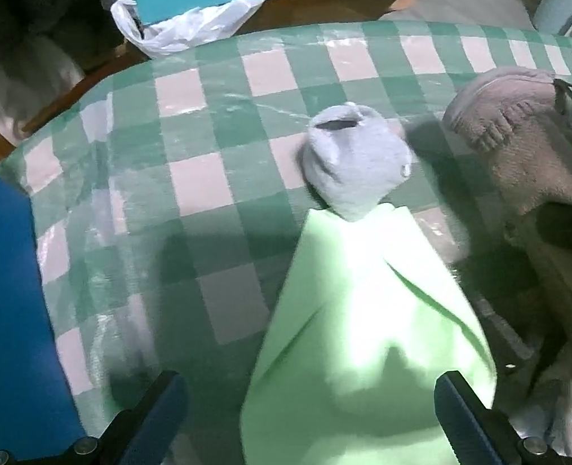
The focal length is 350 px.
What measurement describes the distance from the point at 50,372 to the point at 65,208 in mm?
98

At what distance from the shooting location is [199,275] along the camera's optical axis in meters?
0.168

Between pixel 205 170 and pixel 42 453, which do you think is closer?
pixel 42 453

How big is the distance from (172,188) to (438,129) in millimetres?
176

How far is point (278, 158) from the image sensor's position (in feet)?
0.652

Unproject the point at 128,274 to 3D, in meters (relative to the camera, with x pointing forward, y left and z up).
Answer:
(0.161, 0.080, -0.019)

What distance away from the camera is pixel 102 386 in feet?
0.486

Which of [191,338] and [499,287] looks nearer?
[191,338]

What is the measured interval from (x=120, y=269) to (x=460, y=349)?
17.3 cm

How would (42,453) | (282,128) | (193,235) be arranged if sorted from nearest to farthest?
(42,453) < (193,235) < (282,128)

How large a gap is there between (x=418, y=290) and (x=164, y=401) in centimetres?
12.2

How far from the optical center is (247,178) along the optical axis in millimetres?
192

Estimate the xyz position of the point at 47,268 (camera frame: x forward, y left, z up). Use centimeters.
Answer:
(17.6, 14.8, -1.6)

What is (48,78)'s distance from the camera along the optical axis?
50.5 centimetres

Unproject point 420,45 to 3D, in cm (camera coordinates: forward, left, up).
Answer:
(22.7, -10.0, 15.0)

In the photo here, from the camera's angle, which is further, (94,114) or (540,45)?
(540,45)

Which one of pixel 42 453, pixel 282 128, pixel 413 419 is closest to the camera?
pixel 42 453

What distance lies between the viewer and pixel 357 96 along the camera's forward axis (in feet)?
0.710

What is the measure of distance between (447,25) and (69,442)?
1.261 feet

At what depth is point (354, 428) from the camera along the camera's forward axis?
0.474ft

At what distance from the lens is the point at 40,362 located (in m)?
0.138

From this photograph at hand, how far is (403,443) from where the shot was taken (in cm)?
14.3

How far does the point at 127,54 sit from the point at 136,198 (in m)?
0.543
